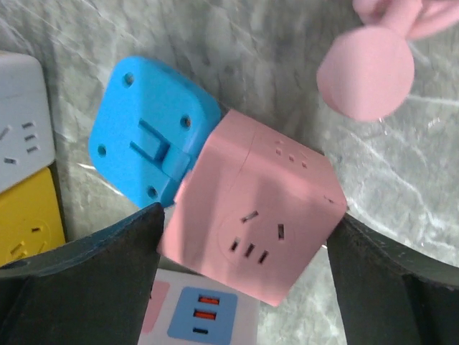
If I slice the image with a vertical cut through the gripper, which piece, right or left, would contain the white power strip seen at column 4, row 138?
left
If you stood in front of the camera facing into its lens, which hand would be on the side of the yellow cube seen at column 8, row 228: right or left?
right
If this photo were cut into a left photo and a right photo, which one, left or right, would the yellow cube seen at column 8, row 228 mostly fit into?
left
